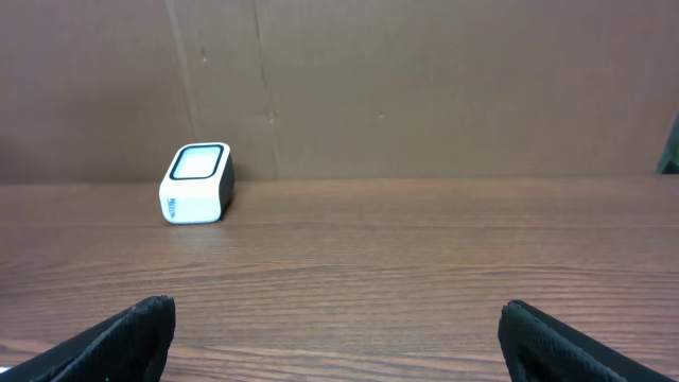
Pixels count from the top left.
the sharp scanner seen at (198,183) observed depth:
50.5 cm
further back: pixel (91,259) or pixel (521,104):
pixel (521,104)
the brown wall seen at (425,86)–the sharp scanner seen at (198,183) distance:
38.7 cm
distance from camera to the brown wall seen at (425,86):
56.1 cm
